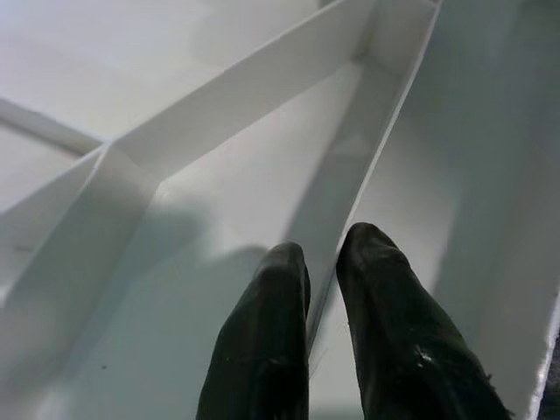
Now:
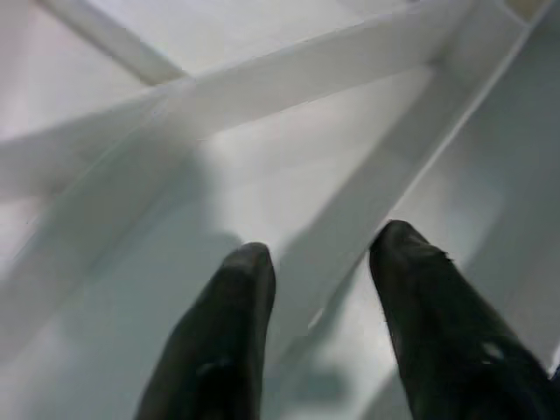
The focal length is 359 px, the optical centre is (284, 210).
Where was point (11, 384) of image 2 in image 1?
out of view
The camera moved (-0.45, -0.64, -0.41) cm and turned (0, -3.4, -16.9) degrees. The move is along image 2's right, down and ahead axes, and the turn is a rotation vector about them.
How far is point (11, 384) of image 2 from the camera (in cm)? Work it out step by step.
Match in image 1: out of view, so can't triangulate
Depth by eye ≈ 12.4 cm
